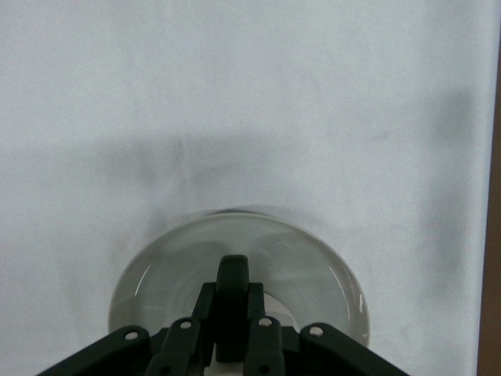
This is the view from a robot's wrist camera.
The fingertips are 0.05 metres off the table.
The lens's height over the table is 0.20 metres.
